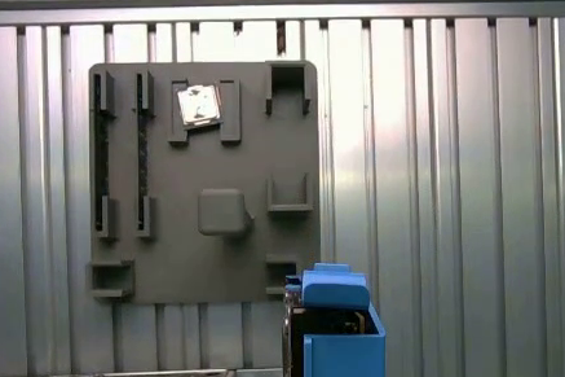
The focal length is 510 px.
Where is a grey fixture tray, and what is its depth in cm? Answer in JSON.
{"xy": [206, 210], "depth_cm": 32.7}
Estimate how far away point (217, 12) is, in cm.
47.2
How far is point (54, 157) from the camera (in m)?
0.468
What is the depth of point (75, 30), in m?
0.468
